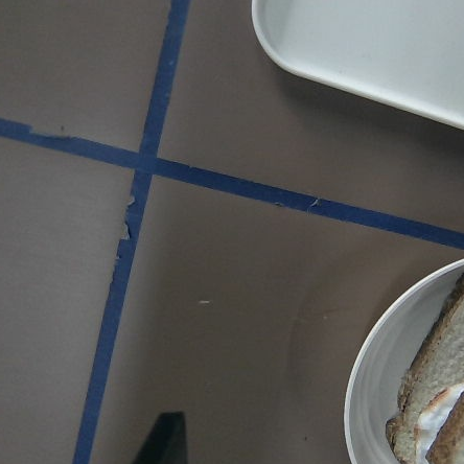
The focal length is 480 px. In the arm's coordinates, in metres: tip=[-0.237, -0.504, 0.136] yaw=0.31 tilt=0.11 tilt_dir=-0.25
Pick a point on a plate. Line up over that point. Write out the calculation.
Plate: at (370, 389)
Going straight down, the gripper lands at: (291, 306)
Offset right in the image ≈ 0.048 m
Offset up in the image ≈ -0.053 m
Image right, in the arm's axes = (cos(yaw), sin(yaw)) = (cos(0.31), sin(0.31)) = (0.952, 0.305)
Image up, in the arm's axes = (-sin(yaw), cos(yaw)) = (-0.305, 0.952)
Move = offset right · image right + offset up · image up = 0.048 · (0.952, 0.305) + (-0.053) · (-0.305, 0.952) = (0.062, -0.036) m
Goal = tip + move = (-0.237, -0.504) + (0.062, -0.036) = (-0.175, -0.540) m
Distance to move = √(0.062² + (-0.036)²) = 0.072 m
Lined up before moving (within 0.02 m)? 0.072 ≥ 0.02, so no
